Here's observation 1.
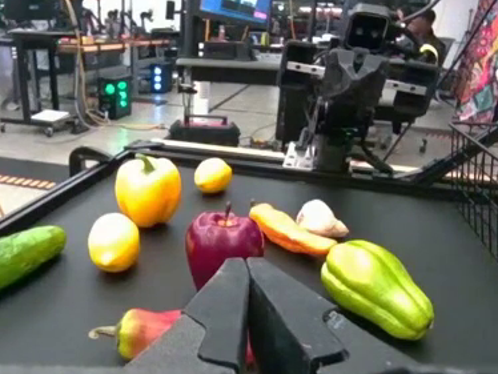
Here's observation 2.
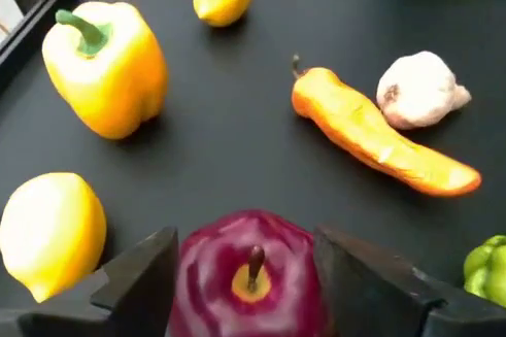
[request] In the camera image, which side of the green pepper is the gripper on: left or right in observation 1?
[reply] Left
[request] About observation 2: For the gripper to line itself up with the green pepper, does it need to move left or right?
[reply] Right
